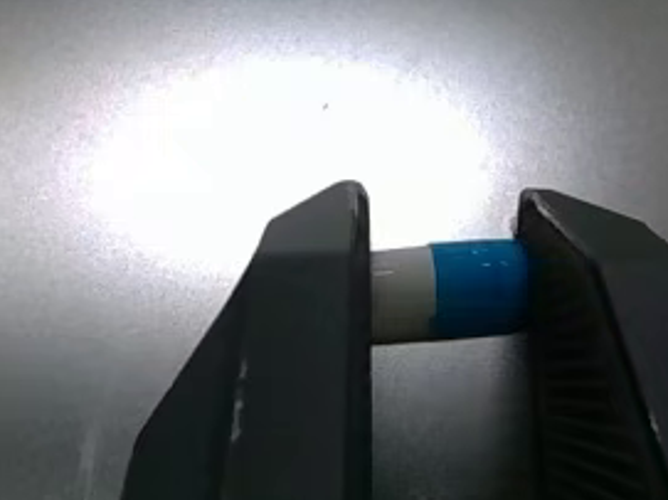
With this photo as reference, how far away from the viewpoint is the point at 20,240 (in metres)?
0.109

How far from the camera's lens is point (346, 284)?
0.253 feet

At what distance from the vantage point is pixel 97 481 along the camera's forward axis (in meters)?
0.101

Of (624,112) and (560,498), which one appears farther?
(624,112)

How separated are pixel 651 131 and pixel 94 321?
0.222 ft

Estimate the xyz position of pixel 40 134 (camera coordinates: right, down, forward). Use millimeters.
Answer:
(-34, -14, 113)

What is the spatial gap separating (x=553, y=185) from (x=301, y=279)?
4.4 centimetres

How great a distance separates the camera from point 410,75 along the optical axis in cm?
11.5

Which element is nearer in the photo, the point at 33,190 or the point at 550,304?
the point at 550,304

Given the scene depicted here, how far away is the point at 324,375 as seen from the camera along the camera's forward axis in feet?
0.227

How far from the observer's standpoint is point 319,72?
0.378 feet

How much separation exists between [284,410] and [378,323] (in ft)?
0.112

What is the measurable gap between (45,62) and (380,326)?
53mm

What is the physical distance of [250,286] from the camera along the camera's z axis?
3.06 inches

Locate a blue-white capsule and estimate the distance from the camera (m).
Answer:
(444, 284), 0.097 m

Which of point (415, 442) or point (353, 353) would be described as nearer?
point (353, 353)

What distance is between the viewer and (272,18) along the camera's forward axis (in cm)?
11.8

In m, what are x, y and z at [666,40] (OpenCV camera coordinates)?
(0.042, -0.026, 0.117)
